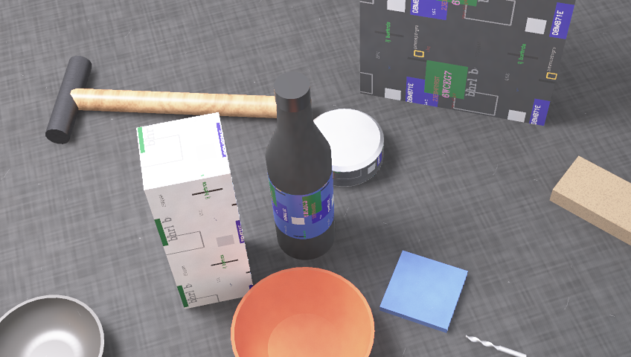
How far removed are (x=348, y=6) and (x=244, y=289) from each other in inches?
16.43

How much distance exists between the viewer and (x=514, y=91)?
0.979 m

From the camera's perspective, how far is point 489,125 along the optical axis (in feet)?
3.330

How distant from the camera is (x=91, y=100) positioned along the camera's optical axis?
40.63 inches

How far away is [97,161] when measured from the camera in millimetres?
1009

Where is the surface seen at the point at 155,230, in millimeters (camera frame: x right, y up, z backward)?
(-166, -54, -952)

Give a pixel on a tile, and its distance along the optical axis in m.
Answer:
(423, 291), 0.889 m

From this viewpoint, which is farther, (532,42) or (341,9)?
(341,9)

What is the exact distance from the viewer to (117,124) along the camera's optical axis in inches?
40.89

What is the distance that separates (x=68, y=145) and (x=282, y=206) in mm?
304

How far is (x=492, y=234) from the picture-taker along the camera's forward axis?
3.058ft

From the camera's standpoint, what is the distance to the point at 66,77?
1.050 m

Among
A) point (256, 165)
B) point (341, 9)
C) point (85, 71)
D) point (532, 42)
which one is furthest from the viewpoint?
point (341, 9)

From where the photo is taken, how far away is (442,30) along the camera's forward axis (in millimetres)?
936

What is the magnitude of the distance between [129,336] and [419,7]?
17.01 inches

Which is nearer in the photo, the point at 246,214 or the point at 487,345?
the point at 487,345

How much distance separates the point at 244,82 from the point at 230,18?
0.107 meters

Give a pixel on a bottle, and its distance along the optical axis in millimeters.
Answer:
(300,173), 808 millimeters

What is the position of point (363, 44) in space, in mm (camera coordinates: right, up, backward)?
(51, 144, -983)
